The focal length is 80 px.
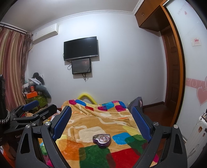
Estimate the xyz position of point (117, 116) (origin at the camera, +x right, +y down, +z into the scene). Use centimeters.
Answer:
(16.8, 31.5, 74.9)

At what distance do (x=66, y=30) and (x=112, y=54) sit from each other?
1282 mm

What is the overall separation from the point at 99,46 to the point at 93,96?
107.4 centimetres

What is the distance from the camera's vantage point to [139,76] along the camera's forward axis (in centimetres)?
163.4

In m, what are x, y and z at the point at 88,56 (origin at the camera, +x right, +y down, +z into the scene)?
(-0.248, -0.566, 1.491)

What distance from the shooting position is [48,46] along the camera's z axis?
4.940 ft

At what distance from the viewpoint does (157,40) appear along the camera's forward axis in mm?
1473

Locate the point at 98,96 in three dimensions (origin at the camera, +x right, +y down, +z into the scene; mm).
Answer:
(-54, 227, 1699)

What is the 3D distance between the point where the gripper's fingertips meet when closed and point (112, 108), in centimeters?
82.7

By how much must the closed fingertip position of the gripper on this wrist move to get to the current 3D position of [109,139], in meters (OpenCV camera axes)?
(0.044, 0.249, 0.226)

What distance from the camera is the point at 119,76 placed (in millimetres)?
1633

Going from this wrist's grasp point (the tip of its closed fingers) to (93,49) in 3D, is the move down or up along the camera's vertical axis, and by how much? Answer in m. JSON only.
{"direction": "up", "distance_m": 0.746}

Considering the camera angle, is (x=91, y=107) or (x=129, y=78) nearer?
(x=91, y=107)

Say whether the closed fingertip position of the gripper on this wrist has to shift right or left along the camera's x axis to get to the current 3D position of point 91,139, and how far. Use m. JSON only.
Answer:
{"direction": "left", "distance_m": 0.055}

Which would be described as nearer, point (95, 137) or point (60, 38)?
point (95, 137)

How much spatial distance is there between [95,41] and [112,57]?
482 millimetres

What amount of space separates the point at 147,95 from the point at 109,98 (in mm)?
938

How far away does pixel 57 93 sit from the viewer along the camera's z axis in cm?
169.0

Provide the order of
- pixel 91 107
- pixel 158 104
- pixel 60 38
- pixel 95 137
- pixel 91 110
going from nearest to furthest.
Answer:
pixel 95 137, pixel 91 110, pixel 91 107, pixel 60 38, pixel 158 104

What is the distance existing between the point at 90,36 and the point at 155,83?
1897mm

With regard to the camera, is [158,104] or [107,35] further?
[158,104]

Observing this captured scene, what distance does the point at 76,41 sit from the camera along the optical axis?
1432 millimetres

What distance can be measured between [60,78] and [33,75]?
0.859 meters

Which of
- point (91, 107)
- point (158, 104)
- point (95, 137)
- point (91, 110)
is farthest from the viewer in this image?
point (158, 104)

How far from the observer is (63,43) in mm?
1506

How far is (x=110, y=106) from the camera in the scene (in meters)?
0.948

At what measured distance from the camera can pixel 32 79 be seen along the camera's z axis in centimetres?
134.2
